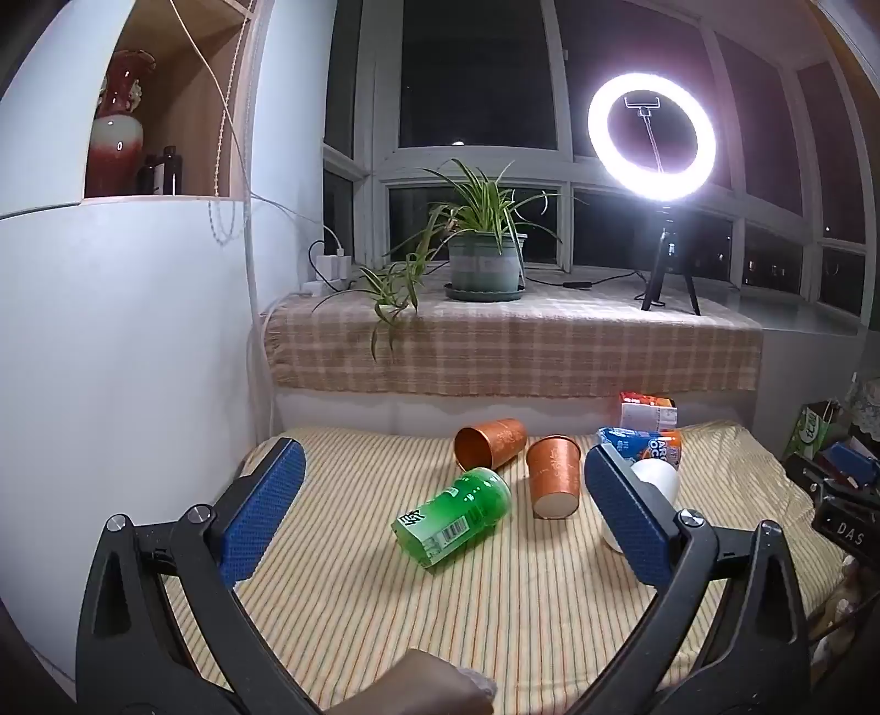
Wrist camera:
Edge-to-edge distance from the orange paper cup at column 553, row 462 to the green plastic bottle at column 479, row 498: 30mm
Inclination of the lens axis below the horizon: 20°
